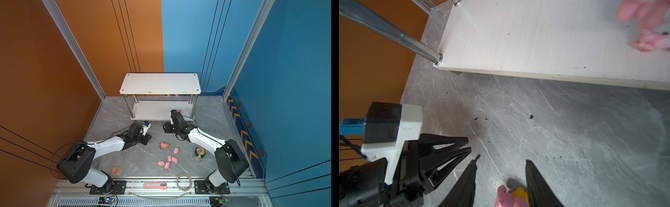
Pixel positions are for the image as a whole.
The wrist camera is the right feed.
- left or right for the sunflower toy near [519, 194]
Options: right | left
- right
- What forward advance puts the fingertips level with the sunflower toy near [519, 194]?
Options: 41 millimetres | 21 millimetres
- 41 millimetres
